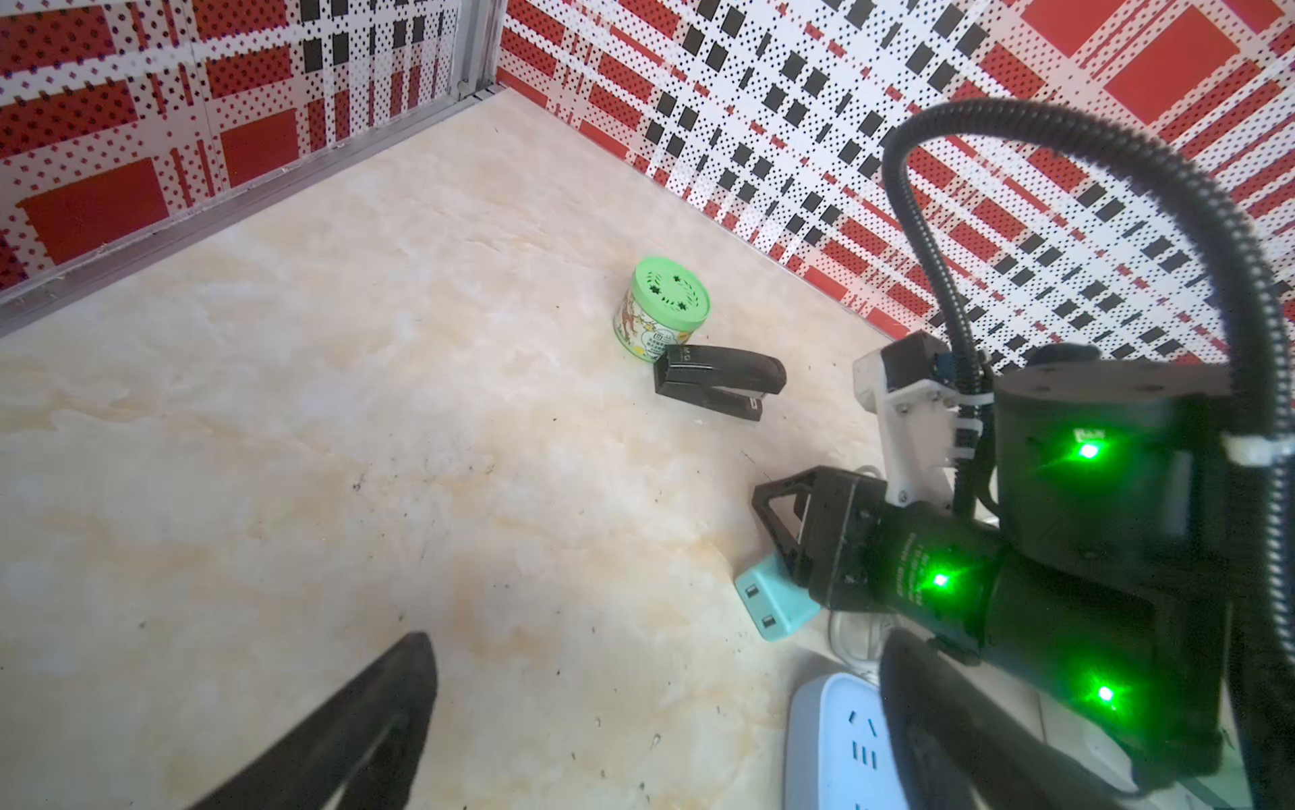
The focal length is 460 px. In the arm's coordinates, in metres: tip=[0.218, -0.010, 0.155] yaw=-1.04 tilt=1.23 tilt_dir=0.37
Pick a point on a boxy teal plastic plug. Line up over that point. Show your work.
Boxy teal plastic plug: pixel (773, 599)
Where the gripper would land: (502, 755)
Offset right in the picture: about 0.144 m
Offset up in the picture: about 0.077 m
Picture right, in the arm's axes = (cos(yaw), sin(yaw)) = (cos(-1.04), sin(-1.04)) = (0.506, -0.862)
Picture up, in the arm's axes = (-sin(yaw), cos(yaw)) = (0.862, 0.506)
Move = offset right * picture right + offset up * picture up = 0.144 * (0.506, -0.862) + 0.077 * (0.862, 0.506) = (0.139, -0.085) m
Goal = tip + move = (0.218, -0.010) + (0.139, -0.085) = (0.357, -0.095) m
Length of the move = sqrt(0.139^2 + (-0.085)^2) = 0.163 m
Already lined up (within 0.02 m)? 0.163 >= 0.02, so no
